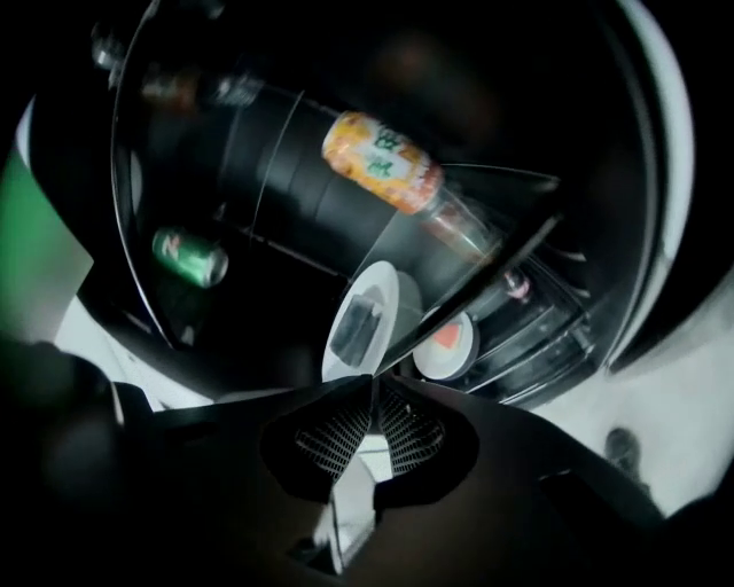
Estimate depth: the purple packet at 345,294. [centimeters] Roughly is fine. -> Can't see any purple packet
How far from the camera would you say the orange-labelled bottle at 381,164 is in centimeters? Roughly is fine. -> ~13 centimetres
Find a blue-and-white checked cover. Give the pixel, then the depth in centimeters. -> Not visible
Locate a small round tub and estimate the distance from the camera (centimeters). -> 444,343, 30 centimetres
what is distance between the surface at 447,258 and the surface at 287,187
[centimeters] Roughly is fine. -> ~32 centimetres
